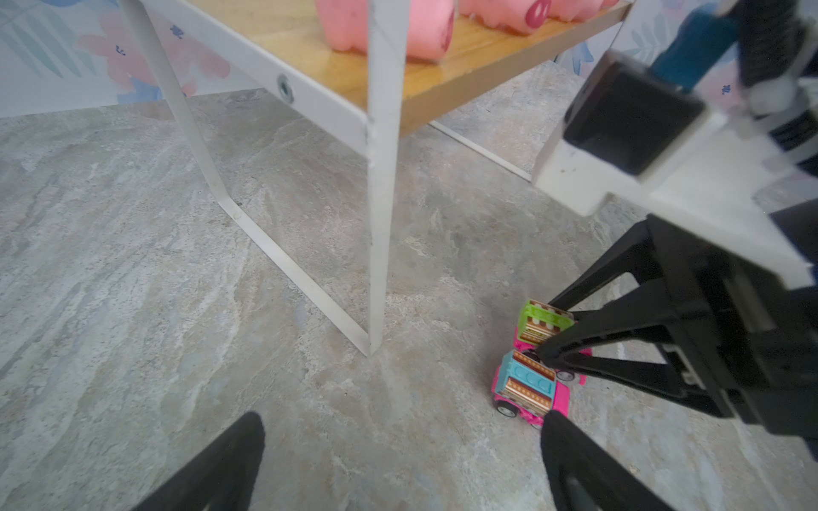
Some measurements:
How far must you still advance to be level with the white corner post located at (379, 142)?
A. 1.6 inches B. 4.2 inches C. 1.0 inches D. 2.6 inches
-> C
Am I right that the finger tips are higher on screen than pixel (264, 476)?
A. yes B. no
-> A
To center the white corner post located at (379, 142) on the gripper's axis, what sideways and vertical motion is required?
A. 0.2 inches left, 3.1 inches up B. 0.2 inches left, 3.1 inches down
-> A
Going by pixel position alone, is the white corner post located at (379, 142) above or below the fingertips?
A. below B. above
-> B
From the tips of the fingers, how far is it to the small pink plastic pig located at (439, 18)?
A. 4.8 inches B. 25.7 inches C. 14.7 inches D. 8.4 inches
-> A
